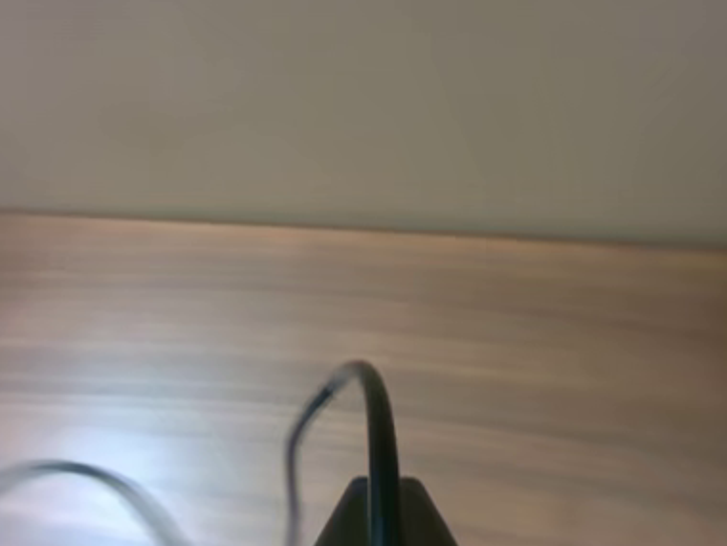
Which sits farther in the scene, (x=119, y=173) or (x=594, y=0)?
(x=119, y=173)

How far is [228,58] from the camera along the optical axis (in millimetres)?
592

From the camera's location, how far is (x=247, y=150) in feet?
2.272

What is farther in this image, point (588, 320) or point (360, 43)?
point (588, 320)

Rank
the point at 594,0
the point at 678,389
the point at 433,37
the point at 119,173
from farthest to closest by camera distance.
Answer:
the point at 119,173 > the point at 678,389 > the point at 433,37 > the point at 594,0

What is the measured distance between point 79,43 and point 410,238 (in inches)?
15.83

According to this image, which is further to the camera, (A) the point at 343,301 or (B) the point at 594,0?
(A) the point at 343,301

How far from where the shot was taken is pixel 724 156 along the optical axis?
583mm

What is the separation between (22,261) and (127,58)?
1.176ft

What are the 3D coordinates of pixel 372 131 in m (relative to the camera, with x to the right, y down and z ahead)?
(0.010, -0.145, 0.638)

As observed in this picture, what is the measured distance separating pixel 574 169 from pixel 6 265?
715mm

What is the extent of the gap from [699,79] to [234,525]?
1.895 feet

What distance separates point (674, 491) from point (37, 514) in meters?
0.608

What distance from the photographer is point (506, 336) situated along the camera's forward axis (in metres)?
0.655

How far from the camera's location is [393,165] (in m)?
0.672

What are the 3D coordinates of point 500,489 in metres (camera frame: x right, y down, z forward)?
(0.127, 0.200, 0.566)

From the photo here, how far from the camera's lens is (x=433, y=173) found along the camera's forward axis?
2.209 ft

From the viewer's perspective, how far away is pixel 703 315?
635 mm

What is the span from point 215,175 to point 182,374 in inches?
9.15

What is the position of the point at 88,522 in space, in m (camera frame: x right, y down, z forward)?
(-0.266, 0.242, 0.608)

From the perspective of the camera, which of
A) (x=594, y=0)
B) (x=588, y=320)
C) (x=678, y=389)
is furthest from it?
(x=588, y=320)

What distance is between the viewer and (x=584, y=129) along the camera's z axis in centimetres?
58.7

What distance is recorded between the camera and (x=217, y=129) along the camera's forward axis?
2.214 ft
